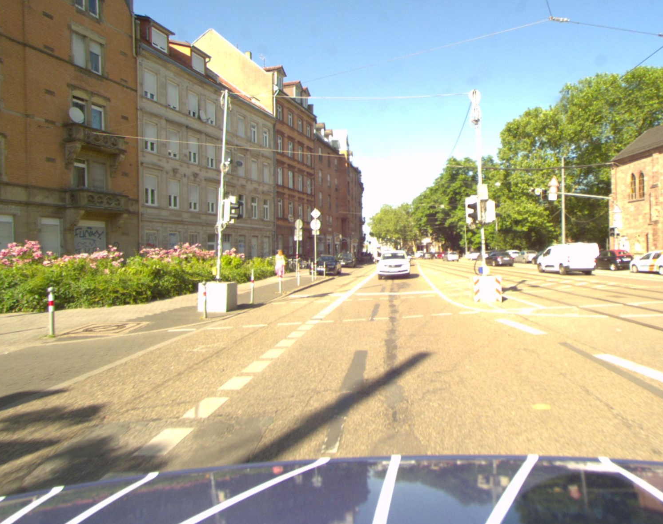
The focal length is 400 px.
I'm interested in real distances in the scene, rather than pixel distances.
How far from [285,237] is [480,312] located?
33.4m

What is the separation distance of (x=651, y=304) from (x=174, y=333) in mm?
13541

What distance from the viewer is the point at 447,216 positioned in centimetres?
7381

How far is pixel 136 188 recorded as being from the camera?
27.3 metres

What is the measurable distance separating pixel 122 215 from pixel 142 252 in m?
3.17

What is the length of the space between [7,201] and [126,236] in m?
6.07

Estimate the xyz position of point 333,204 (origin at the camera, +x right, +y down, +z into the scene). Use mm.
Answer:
(871, -7788, 55088)

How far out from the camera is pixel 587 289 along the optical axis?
1635 centimetres

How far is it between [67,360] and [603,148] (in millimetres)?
55185

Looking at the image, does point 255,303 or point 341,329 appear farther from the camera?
point 255,303

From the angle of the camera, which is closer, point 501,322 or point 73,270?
point 501,322

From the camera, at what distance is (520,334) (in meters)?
7.84

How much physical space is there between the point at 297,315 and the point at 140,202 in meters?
20.2

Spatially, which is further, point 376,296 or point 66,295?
point 376,296

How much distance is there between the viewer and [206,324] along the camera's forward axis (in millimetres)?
10193

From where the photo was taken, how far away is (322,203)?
51708mm

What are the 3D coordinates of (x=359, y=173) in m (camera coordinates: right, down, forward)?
(5.46, -15.43, 70.26)

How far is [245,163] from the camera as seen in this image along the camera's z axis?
37.2 metres

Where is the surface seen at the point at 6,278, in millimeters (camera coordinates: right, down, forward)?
(-8500, 416, 12496)

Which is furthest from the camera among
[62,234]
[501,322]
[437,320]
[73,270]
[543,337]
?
[62,234]

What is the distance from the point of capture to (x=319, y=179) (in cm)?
5051

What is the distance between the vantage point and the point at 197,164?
31902 mm

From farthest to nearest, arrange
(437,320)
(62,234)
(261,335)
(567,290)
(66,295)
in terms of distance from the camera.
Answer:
(62,234)
(567,290)
(66,295)
(437,320)
(261,335)
